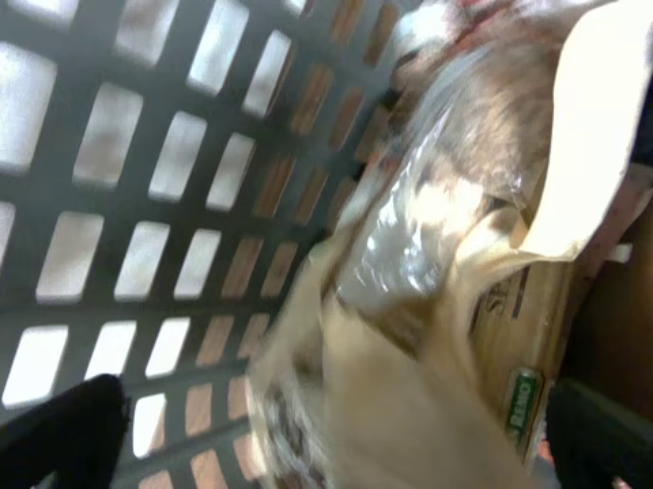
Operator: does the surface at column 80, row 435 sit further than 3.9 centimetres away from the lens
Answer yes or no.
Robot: Yes
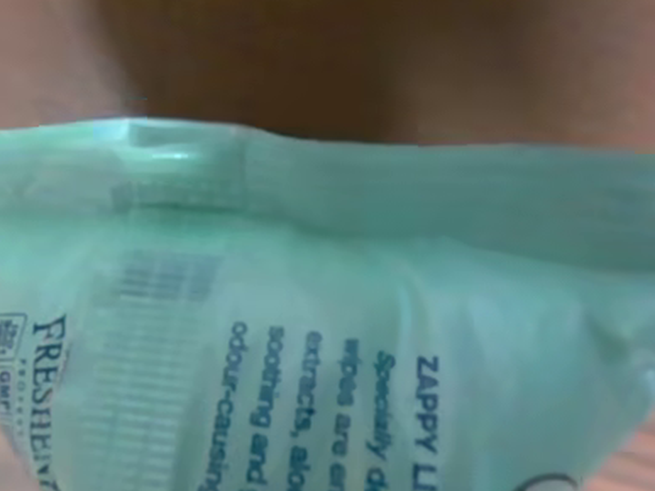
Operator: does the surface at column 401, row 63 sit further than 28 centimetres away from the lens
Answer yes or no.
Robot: No
